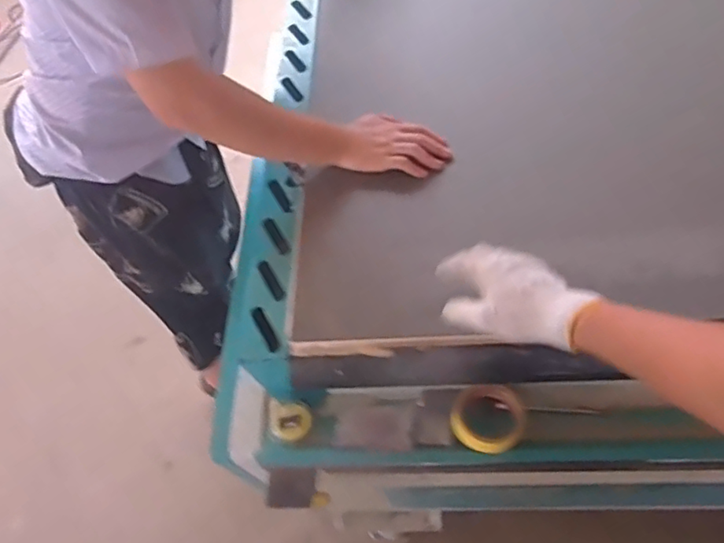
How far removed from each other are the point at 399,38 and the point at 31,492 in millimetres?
1655

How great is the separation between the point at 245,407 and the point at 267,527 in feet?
2.297

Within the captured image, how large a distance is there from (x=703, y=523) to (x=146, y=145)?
128.6 centimetres

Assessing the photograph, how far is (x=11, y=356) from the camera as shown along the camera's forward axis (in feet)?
6.033

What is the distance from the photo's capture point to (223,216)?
124.3 centimetres

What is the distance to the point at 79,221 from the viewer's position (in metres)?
1.013

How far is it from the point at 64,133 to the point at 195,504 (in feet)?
3.311

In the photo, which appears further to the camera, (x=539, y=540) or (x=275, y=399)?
(x=539, y=540)

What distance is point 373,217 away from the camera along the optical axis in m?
0.838

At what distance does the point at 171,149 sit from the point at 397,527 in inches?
39.25

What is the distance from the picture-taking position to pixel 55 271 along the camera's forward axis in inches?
74.81

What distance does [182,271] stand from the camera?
1.107m

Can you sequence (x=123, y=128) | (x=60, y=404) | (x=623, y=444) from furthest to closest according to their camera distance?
(x=60, y=404) → (x=123, y=128) → (x=623, y=444)

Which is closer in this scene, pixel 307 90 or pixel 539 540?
pixel 307 90

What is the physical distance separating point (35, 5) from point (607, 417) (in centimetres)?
96.4

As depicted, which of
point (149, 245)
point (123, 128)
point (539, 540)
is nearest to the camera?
point (123, 128)

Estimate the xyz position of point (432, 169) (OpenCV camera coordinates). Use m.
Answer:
(0.105, -0.152, 0.845)

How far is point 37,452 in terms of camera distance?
1.742m

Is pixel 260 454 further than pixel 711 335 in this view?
Yes

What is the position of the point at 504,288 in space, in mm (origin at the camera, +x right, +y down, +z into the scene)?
(143, 17, 569)

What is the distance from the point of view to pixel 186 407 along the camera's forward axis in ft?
5.361

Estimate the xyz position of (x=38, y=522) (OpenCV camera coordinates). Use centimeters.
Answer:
(-94.7, 73.5, 165.3)

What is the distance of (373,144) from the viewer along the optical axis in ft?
2.731
